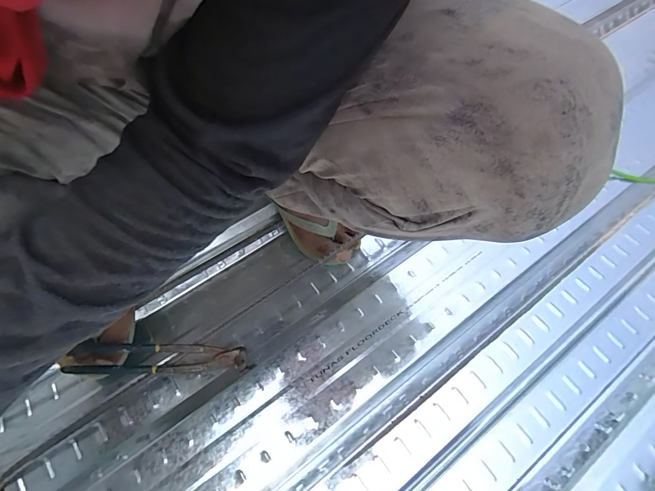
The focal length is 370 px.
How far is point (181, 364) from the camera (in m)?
0.477
